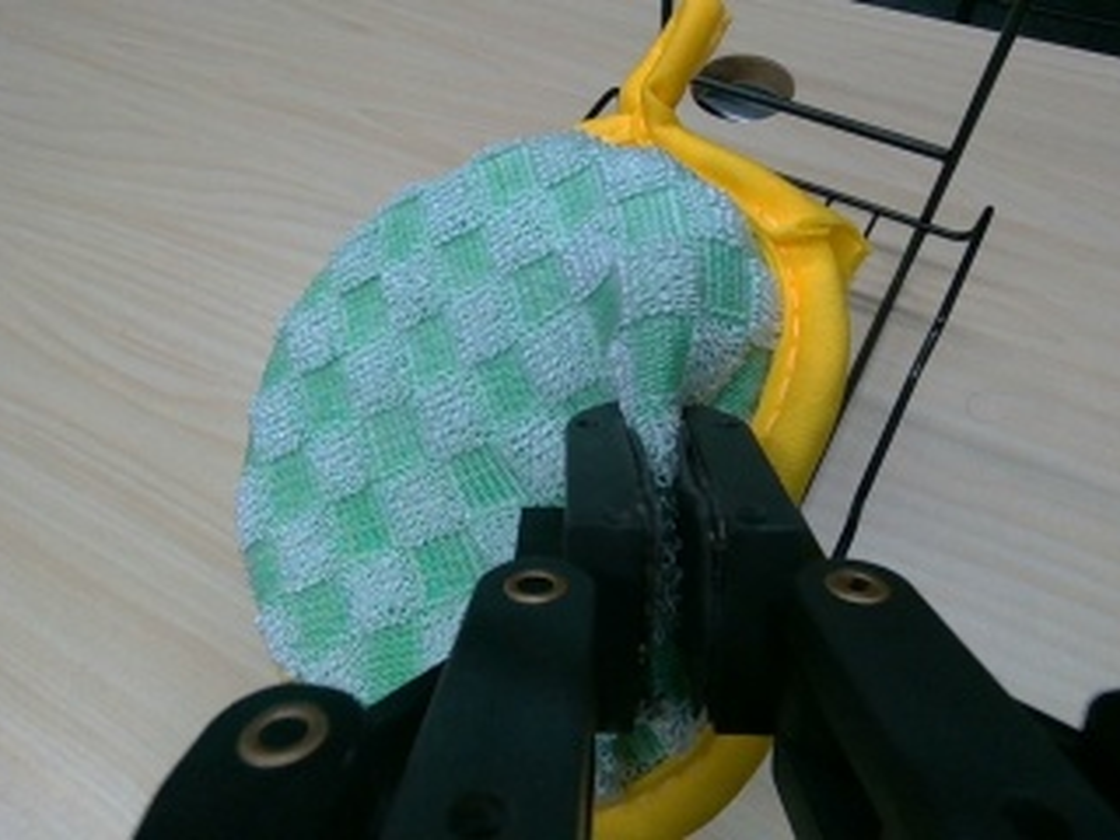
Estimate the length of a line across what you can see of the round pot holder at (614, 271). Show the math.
Real size: about 12.7 cm
Edges: (243, 549), (817, 206)
Size in pixels = sqrt((817 - 243)^2 + (549 - 206)^2) = 669 px
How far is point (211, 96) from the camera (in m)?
0.401
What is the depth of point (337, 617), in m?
0.130
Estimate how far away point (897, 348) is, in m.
0.285
